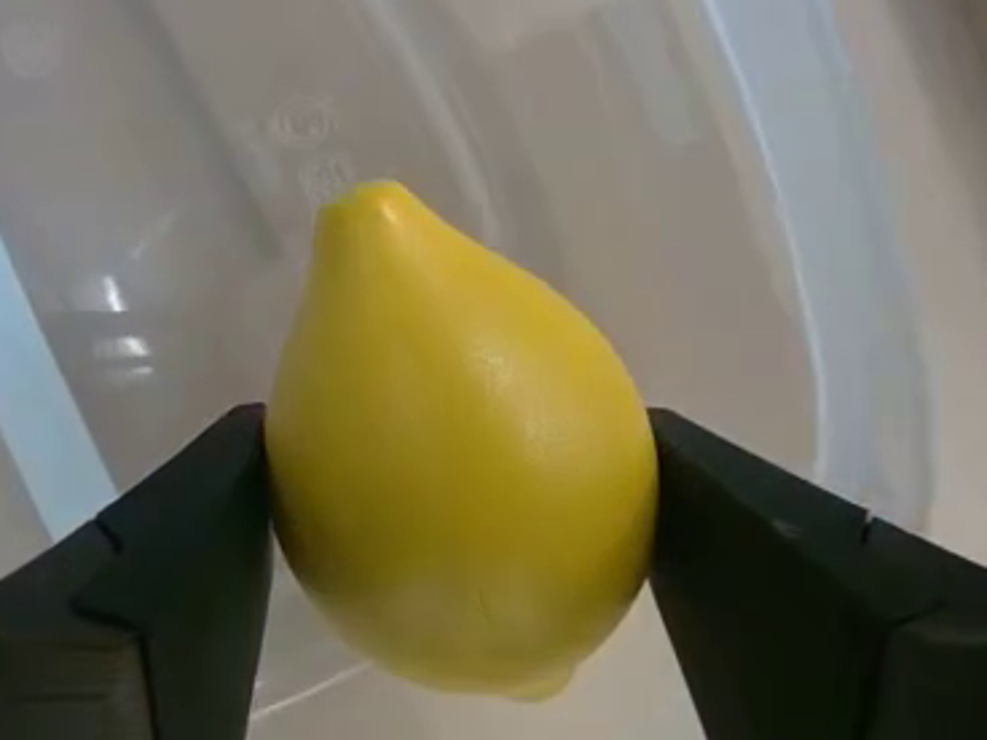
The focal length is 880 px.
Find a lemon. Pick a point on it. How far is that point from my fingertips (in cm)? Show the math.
Where the fingertips would meet: at (475, 447), depth ~ 10.9 cm
Lemon: at (459, 435), depth ~ 8.4 cm
Forward = object depth - fingertip depth = 8.4 - 10.9 = -2.5 cm
Right of the fingertips ~ -0.4 cm
Down from the fingertips ~ -0.5 cm
Distance = sqrt(forward**2 + right**2 + down**2) = sqrt((-2.5)**2 + (-0.4)**2 + (-0.5)**2) = 2.6 cm
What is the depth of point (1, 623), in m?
0.060
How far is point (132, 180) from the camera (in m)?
0.134
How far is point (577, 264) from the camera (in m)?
0.138
